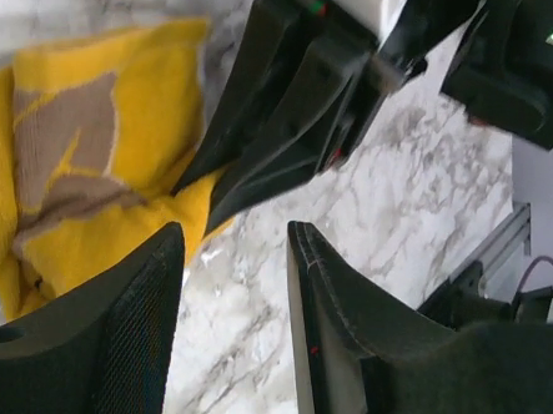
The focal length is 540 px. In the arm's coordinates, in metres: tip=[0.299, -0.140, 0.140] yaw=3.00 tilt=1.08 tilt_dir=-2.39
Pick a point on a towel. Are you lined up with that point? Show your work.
Towel: pixel (74, 126)
Spot straight below the gripper: (19, 188)
Offset right in the picture ~ 0.025 m
Offset up in the picture ~ 0.025 m
Picture right, in the arm's axes = (cos(yaw), sin(yaw)) = (cos(3.00), sin(3.00)) = (-0.990, 0.141)
Picture up, in the arm's axes = (-sin(yaw), cos(yaw)) = (-0.141, -0.990)
Move = offset right * picture right + offset up * picture up = 0.025 * (-0.990, 0.141) + 0.025 * (-0.141, -0.990) = (-0.028, -0.021) m
Target = tip + move = (0.299, -0.140) + (-0.028, -0.021) = (0.271, -0.161) m
Distance to move = sqrt((-0.028)**2 + (-0.021)**2) = 0.035 m
Lined up (within 0.02 m)? 0.035 >= 0.02, so no
